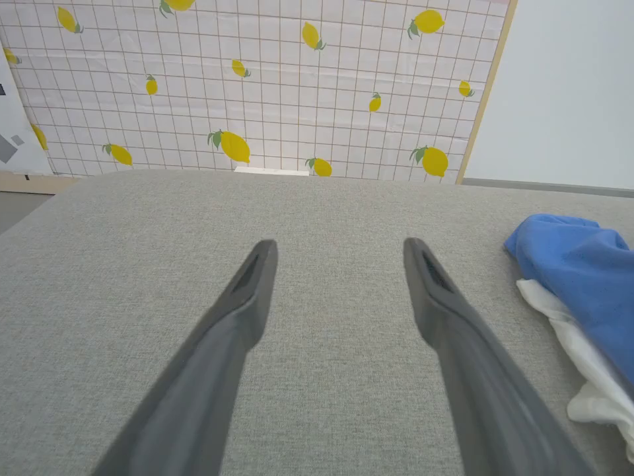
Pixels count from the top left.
### Looking at this photo, would you say point (371, 338) is nearer to the camera than point (605, 169)?
yes

### From this vantage point, how far off is point (72, 369)?
8.2 inches

### what depth is point (395, 209) at
14.6 inches

